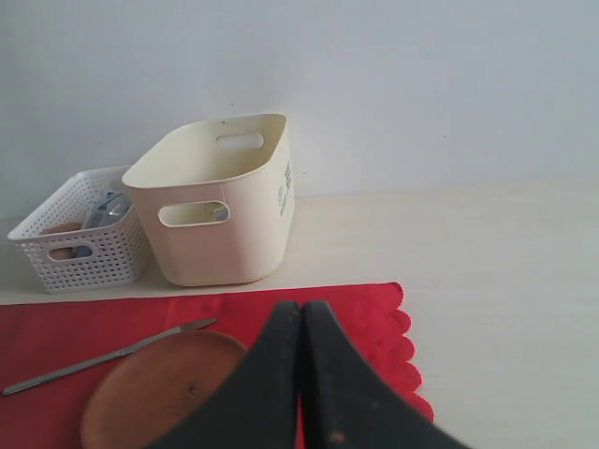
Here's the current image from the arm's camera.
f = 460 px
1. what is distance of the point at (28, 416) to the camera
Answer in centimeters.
Maybe 41.8 centimeters.
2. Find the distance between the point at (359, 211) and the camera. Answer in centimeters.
I'd estimate 67.4 centimeters.
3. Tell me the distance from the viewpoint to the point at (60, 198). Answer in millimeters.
I'd estimate 684 millimeters.
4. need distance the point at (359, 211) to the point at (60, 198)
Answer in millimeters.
It comes to 440 millimeters.
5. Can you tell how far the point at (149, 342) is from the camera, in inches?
Depth: 18.8 inches.
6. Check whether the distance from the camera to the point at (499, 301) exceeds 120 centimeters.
Nope.
